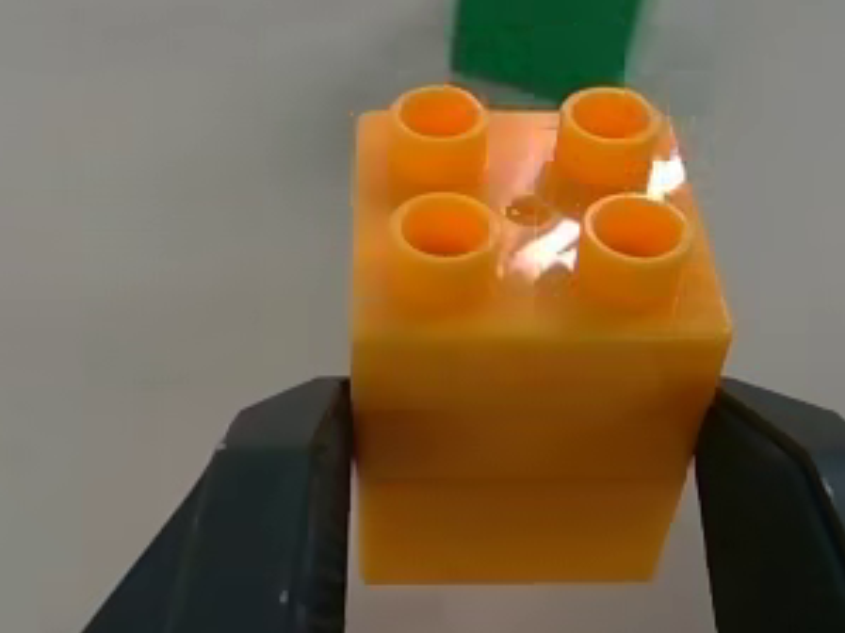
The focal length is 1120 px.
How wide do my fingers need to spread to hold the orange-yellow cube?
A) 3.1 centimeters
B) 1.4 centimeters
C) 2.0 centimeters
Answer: A
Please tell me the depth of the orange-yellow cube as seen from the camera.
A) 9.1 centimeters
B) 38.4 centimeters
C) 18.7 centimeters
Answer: A
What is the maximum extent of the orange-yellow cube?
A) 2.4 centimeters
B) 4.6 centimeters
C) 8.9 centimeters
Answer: B
